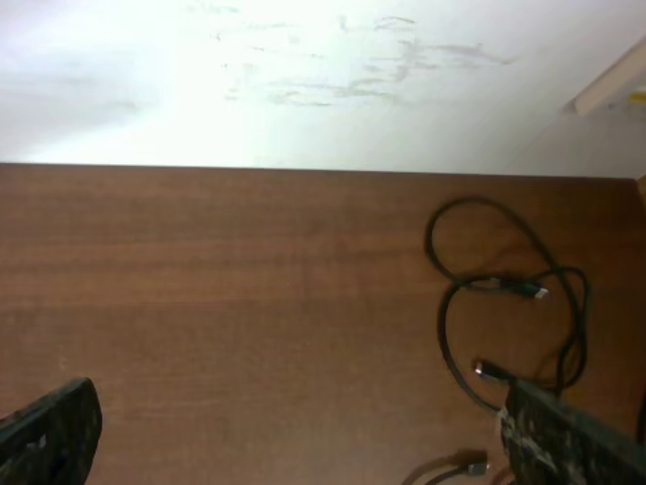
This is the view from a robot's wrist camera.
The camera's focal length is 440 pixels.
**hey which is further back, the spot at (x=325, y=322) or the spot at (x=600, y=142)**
the spot at (x=600, y=142)

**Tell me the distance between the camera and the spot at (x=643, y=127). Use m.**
0.496 m

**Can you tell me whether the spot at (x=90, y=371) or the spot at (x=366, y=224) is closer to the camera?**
the spot at (x=90, y=371)

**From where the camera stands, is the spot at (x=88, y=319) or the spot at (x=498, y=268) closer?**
the spot at (x=88, y=319)

